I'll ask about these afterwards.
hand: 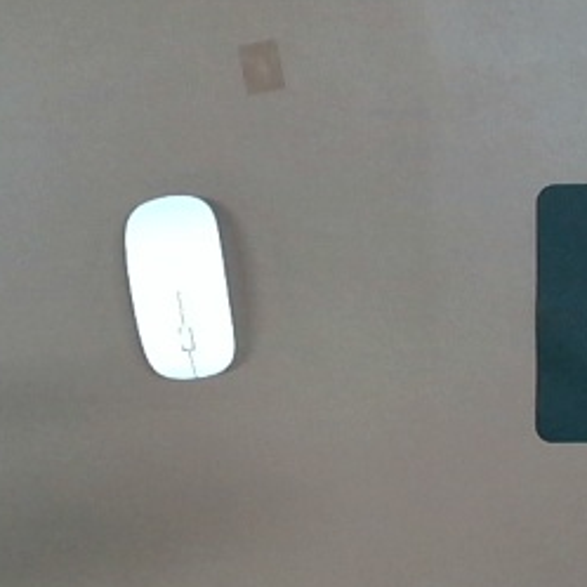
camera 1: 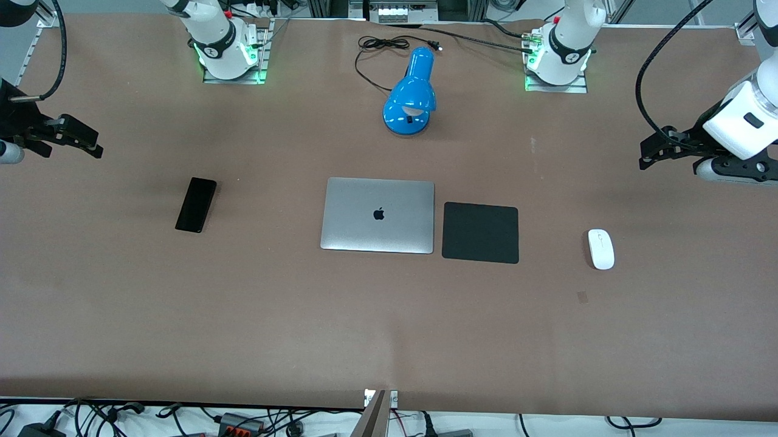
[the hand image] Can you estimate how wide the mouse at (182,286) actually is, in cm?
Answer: about 6.0 centimetres
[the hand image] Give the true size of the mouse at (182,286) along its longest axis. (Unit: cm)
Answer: about 11.3 centimetres
